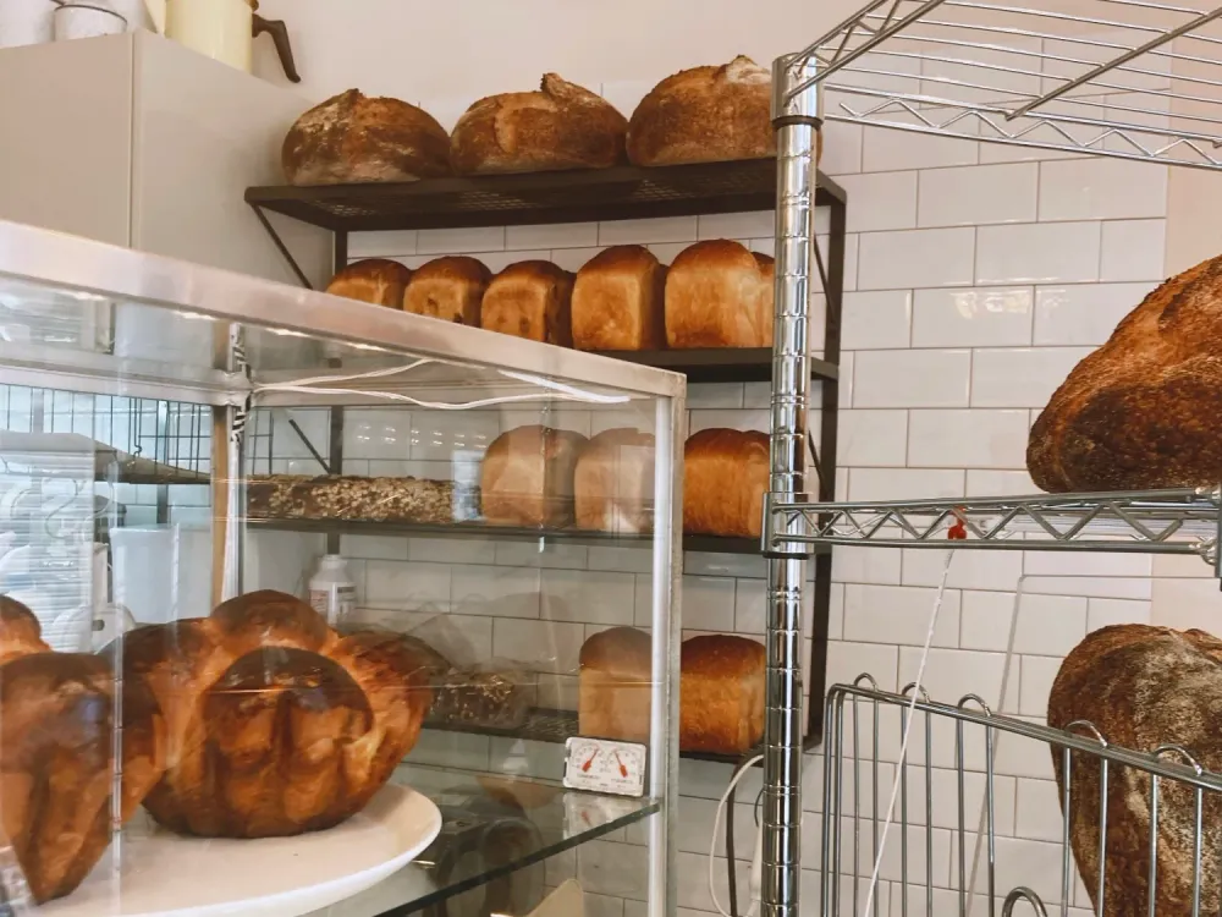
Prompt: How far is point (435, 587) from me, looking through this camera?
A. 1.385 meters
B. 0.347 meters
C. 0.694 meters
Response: A

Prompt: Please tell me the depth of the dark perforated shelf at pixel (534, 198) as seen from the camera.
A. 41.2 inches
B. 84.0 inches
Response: B

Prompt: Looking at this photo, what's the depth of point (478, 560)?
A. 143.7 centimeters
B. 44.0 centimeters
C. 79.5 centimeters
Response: A

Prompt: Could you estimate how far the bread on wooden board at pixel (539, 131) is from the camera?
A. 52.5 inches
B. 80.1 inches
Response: B

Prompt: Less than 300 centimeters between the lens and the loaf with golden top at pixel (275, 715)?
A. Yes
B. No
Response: A

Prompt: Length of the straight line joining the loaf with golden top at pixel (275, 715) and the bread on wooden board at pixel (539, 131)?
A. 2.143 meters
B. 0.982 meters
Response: B

